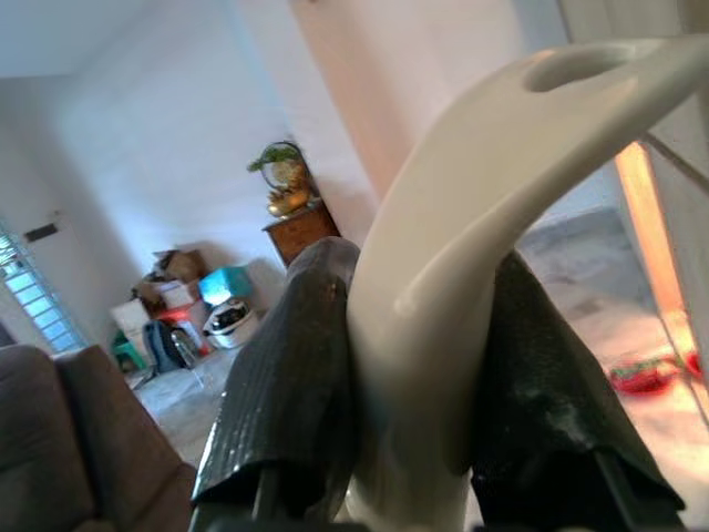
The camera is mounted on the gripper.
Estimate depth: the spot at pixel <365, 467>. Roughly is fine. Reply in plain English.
From the lens, the spot at pixel <365, 467> is about 7 cm away.

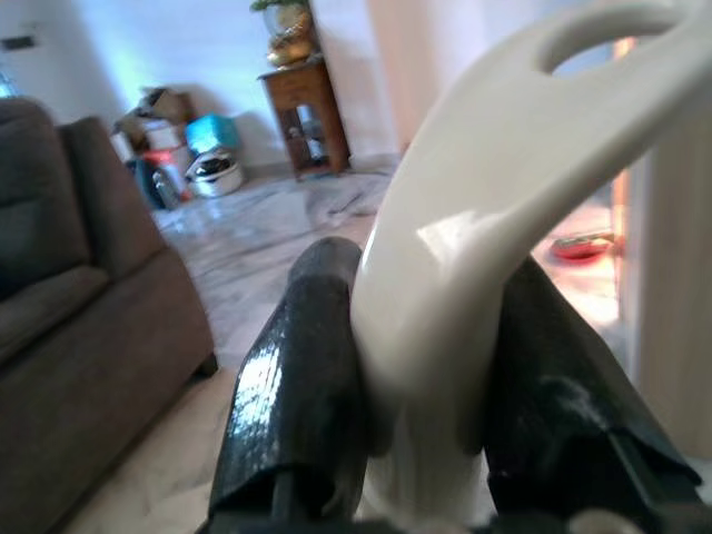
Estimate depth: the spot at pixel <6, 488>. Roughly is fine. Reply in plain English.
From the lens, the spot at pixel <6, 488> is about 87 cm away.

